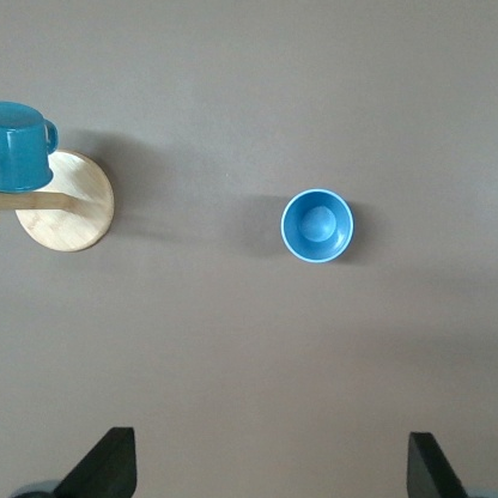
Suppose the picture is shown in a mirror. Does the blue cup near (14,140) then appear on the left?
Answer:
no
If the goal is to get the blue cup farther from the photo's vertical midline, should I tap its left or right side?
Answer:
right
